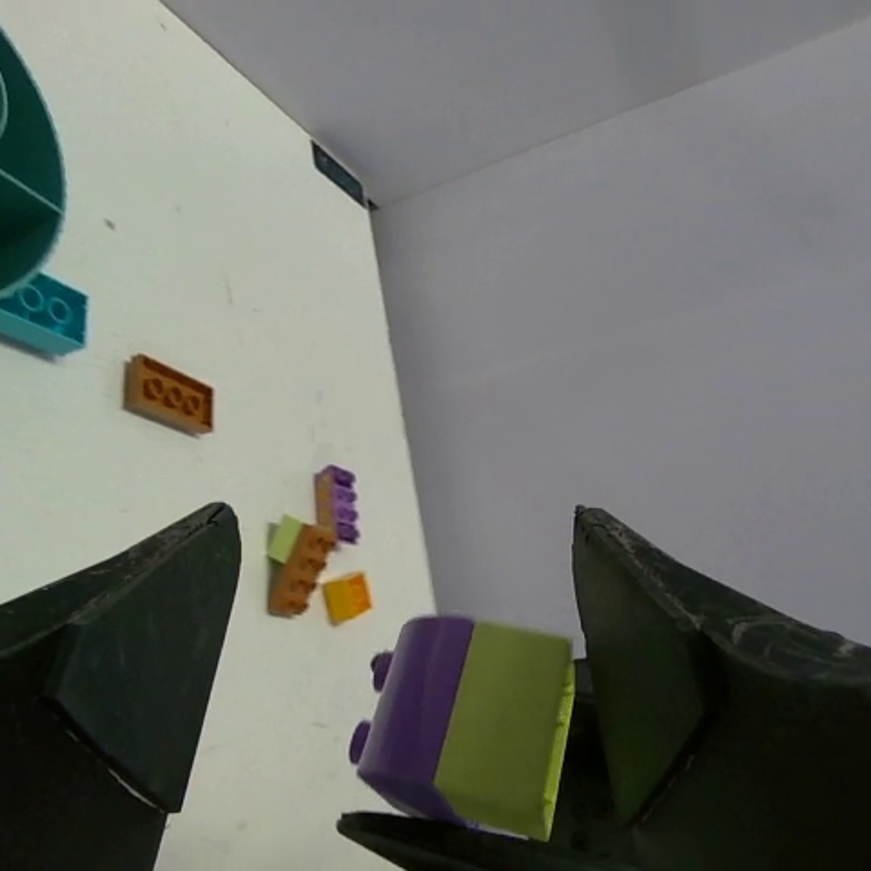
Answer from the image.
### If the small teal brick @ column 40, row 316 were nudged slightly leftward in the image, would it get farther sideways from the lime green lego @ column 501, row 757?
yes

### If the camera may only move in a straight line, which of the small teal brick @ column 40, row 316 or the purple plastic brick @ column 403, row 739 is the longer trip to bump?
the small teal brick

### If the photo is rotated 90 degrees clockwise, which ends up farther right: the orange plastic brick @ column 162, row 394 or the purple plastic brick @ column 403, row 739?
the orange plastic brick

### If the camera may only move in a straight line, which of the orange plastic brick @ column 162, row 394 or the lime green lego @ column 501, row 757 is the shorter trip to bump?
the lime green lego

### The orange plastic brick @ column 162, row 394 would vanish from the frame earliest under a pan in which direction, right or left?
right

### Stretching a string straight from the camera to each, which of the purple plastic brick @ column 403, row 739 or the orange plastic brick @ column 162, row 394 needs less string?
the purple plastic brick

